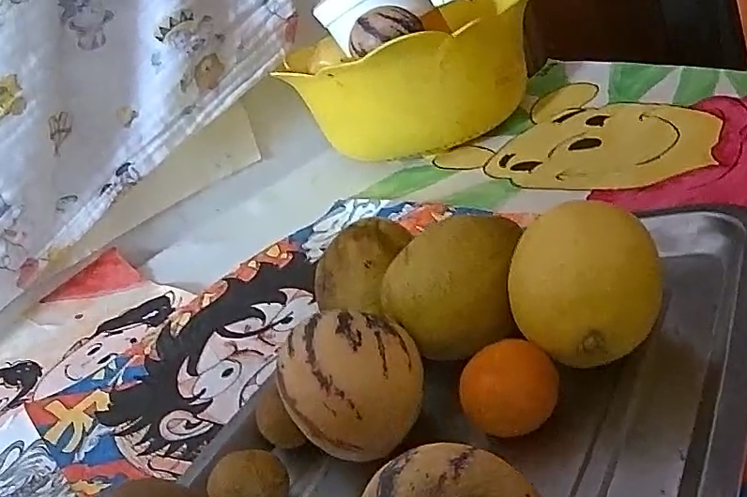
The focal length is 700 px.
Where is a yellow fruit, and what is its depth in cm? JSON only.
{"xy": [587, 275], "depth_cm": 21.9}
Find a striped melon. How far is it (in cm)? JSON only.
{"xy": [348, 368], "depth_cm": 22.6}
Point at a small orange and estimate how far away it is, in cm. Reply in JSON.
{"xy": [510, 384], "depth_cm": 22.1}
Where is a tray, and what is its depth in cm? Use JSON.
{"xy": [645, 440], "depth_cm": 20.3}
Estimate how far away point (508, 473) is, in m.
0.126
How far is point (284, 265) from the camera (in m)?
0.426
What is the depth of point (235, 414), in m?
0.309
